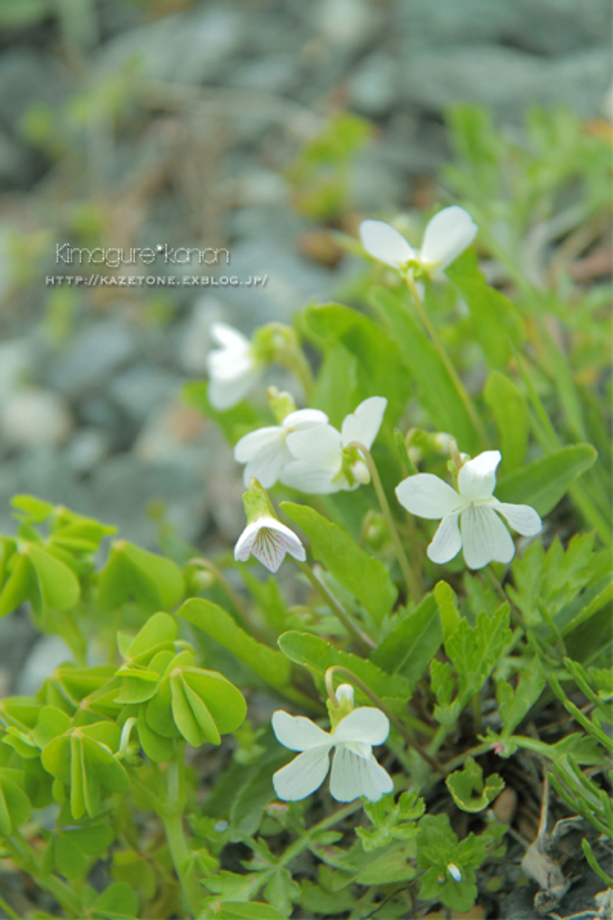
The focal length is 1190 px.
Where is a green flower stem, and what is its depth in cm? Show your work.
Position in the image: (446, 359)
Opposite edges: (406, 273), (486, 446)
Size in pixels = sqrt((486 - 406)**2 + (446 - 273)**2) = 191 px
True size ~ 3.0 cm
Depth = focal length * true size / size in pixels = 1190 * 3.0 / 191 = 18.7 cm
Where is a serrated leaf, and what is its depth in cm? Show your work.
Position in the image: (345, 560)
Opposite edges: (288, 502), (391, 607)
Size in pixels = sqrt((391 - 288)**2 + (607 - 502)**2) = 147 px
True size ~ 2.1 cm
Depth = focal length * true size / size in pixels = 1190 * 2.1 / 147 = 17.0 cm
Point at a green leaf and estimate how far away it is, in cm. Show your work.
Position in the image: (428, 371)
Opposite edges: (380, 289), (474, 453)
Size in pixels = sqrt((474 - 380)**2 + (453 - 289)**2) = 189 px
True size ~ 3.1 cm
Depth = focal length * true size / size in pixels = 1190 * 3.1 / 189 = 19.5 cm
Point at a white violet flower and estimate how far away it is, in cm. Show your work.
Position in the image: (468, 512)
Opposite edges: (400, 483), (532, 535)
Size in pixels = sqrt((532 - 400)**2 + (535 - 483)**2) = 142 px
True size ~ 1.8 cm
Depth = focal length * true size / size in pixels = 1190 * 1.8 / 142 = 15.1 cm
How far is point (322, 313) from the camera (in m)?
0.193
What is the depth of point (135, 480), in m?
0.288
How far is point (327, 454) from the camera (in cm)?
16.5
